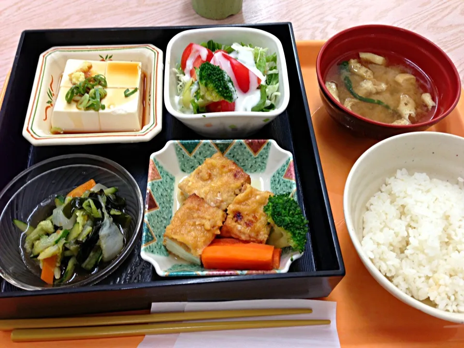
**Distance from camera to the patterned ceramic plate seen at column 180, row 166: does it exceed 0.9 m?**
no

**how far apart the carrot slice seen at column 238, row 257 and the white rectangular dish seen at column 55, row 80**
0.238 m

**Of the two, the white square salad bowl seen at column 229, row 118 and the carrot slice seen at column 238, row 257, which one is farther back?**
the white square salad bowl

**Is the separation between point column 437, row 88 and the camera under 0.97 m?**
yes

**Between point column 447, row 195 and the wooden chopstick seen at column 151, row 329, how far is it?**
0.231 m

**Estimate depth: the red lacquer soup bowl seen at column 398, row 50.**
0.411 m

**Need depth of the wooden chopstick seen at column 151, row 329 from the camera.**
0.306 m

